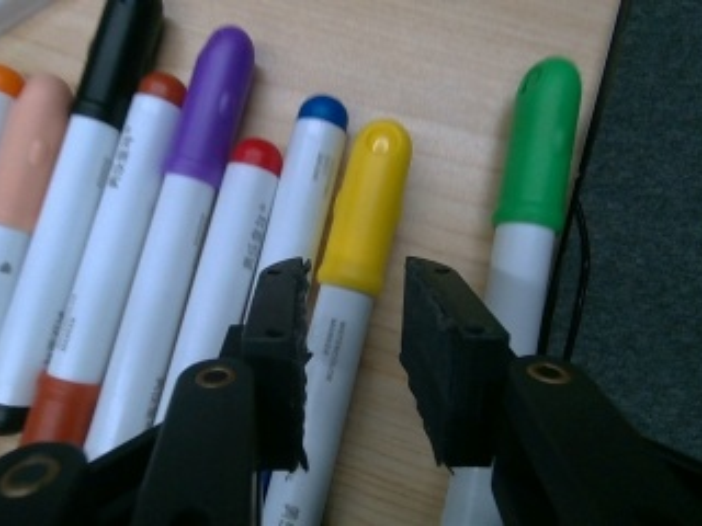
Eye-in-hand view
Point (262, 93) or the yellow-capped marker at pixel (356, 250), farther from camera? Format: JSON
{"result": "point (262, 93)"}
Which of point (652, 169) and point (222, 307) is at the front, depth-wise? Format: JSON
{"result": "point (222, 307)"}
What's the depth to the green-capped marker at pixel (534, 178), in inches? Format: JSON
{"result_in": 4.9}
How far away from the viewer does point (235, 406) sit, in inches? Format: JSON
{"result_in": 2.4}
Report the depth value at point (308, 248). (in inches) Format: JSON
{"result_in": 5.1}
